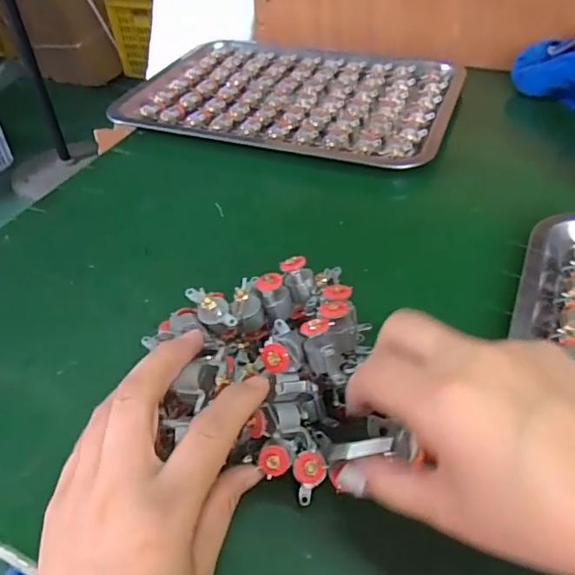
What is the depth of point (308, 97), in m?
0.609
